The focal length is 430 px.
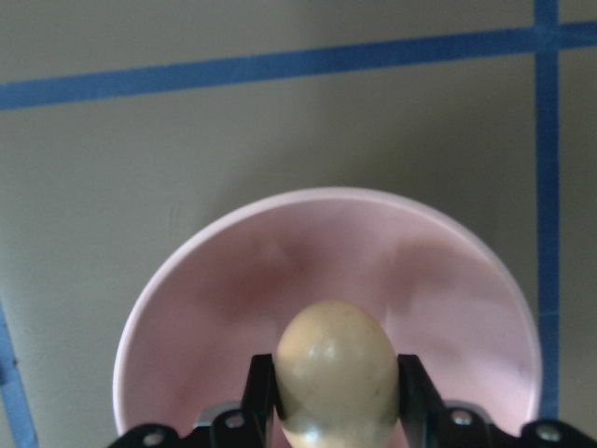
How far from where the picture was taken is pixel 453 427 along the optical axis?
0.107m

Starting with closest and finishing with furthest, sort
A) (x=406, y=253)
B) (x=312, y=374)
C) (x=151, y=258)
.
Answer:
(x=312, y=374)
(x=406, y=253)
(x=151, y=258)

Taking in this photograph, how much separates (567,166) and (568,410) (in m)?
0.115

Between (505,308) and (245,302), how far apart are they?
0.304 feet

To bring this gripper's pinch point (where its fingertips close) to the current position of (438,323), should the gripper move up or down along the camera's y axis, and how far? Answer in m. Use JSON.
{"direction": "up", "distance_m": 0.020}

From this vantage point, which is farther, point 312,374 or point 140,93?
point 140,93

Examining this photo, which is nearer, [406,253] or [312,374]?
[312,374]

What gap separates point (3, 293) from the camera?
178 mm

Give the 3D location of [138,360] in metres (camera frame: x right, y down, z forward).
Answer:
(-0.052, 0.043, 0.136)

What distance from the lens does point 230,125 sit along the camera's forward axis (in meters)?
0.169

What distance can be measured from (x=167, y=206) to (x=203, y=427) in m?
0.089

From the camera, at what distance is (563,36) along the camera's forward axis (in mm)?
171

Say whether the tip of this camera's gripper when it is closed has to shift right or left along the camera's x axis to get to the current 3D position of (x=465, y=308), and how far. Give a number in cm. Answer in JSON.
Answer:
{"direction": "right", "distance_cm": 4.6}

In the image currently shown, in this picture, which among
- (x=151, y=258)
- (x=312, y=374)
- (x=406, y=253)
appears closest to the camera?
(x=312, y=374)

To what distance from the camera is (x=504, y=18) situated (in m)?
0.169

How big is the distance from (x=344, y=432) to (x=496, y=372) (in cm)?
6.0

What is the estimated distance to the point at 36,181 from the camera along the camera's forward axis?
0.170 meters

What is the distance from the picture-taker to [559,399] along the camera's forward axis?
0.201m

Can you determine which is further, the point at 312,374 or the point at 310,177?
the point at 310,177

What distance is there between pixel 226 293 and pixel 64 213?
0.074 meters

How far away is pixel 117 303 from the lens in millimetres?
180

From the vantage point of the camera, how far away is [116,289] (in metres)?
0.179

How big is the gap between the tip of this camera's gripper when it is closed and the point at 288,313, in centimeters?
3.2

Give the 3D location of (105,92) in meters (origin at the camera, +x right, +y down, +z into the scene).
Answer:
(-0.076, -0.050, 0.166)

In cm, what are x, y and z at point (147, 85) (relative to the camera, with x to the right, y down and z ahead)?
(-6.0, -5.3, 16.6)

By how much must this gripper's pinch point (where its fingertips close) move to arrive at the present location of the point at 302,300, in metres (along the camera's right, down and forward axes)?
(-0.012, -0.027, 0.016)

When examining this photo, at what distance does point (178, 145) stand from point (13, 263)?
8.4 cm
